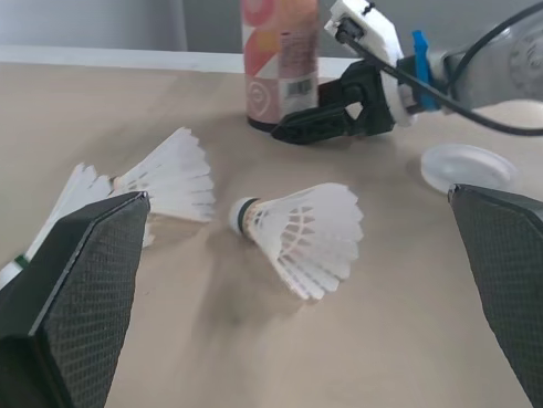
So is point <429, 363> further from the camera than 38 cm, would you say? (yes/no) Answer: no
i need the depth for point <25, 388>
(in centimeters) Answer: 5.8 cm
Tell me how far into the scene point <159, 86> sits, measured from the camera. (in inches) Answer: 20.4 in
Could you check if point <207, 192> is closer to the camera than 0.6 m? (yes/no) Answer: yes
